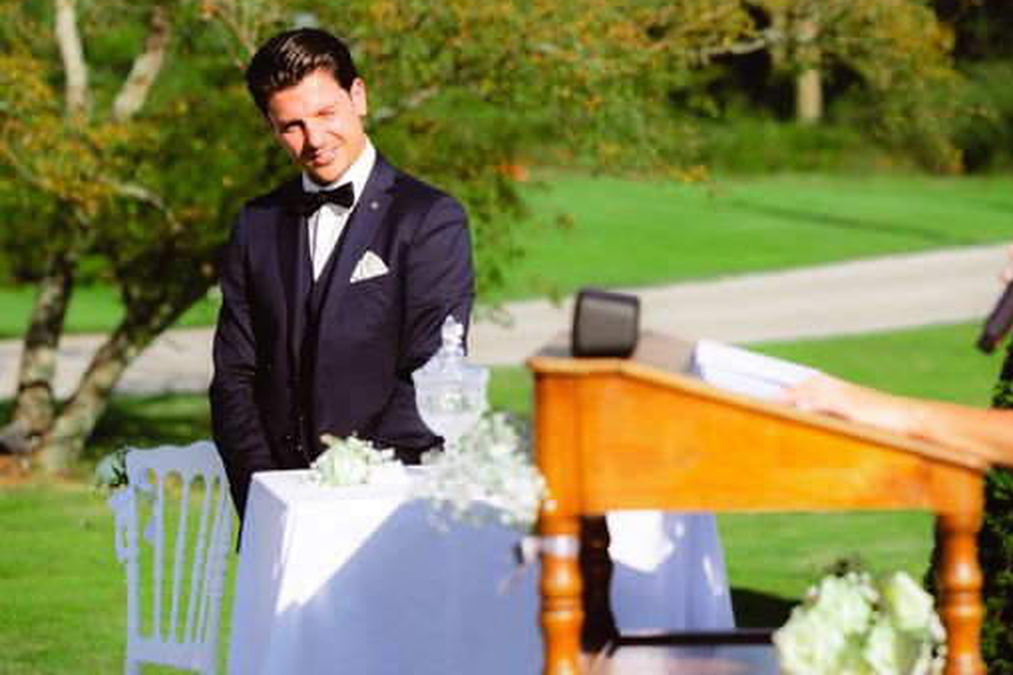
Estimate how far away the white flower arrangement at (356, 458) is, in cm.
472.7
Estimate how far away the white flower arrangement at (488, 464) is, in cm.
348.8
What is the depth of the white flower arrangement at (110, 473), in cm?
573.4
